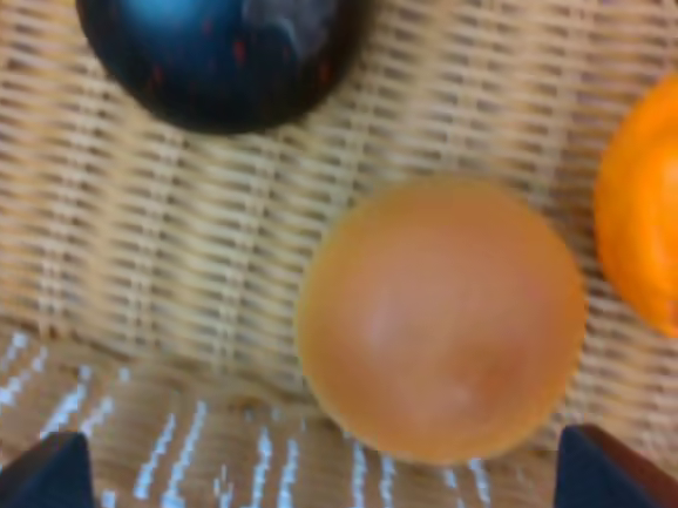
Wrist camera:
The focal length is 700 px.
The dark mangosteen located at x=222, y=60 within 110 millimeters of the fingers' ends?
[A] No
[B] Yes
[B] Yes
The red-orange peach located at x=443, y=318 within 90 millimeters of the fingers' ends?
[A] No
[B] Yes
[B] Yes
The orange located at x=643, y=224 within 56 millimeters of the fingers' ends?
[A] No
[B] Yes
[A] No
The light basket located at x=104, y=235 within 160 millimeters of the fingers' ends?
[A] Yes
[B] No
[A] Yes
